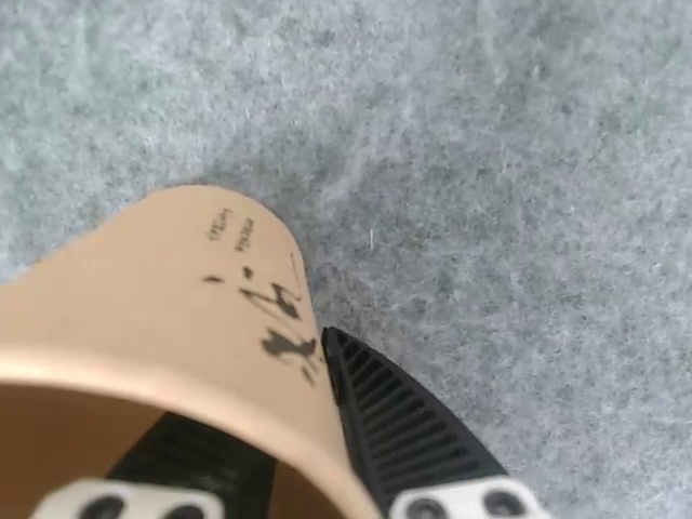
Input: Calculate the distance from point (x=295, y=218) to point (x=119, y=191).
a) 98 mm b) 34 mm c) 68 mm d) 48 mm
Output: d
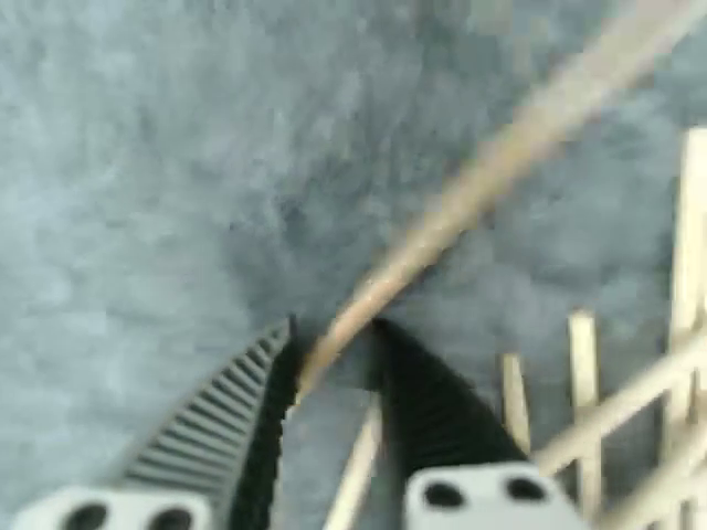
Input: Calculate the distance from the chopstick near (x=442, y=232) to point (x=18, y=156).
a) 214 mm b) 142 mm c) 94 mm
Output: c
